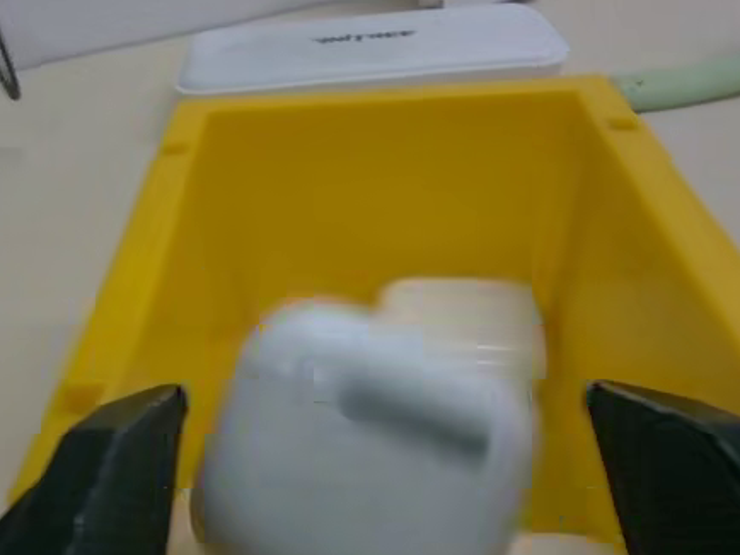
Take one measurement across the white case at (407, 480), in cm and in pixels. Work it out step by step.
Actual size ≈ 4.4 cm
Opposite edges: (220, 413), (515, 520)
Apparent size = √((515 − 220)² + (520 − 413)²) = 314 px
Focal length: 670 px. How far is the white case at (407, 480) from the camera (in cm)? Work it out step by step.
Depth = focal length × actual size ÷ apparent size = 670 × 4.4 ÷ 314 = 9.4 cm
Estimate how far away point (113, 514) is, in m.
0.068
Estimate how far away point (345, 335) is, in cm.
9.5
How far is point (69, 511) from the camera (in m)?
0.062
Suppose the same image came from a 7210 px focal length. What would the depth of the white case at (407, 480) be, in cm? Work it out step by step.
Depth = focal length × actual size ÷ apparent size = 7210 × 4.4 ÷ 314 = 101.0 cm
